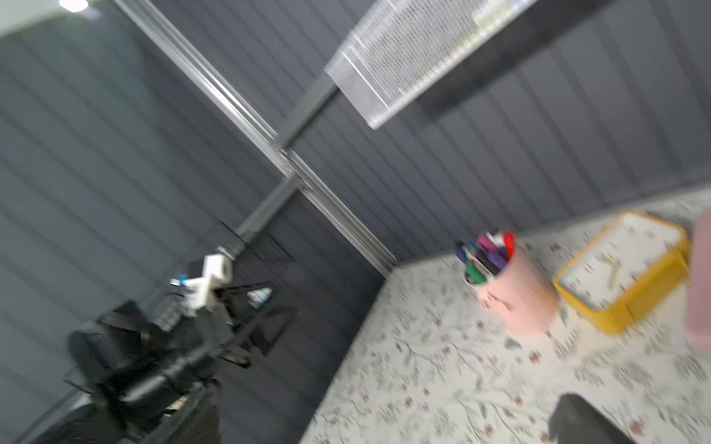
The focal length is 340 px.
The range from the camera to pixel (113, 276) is 0.69 m.
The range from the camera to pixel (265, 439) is 0.79 m.
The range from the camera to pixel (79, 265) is 0.67 m.
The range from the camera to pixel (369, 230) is 0.98 m.
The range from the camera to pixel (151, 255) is 0.73 m.
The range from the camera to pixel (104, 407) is 0.37 m.
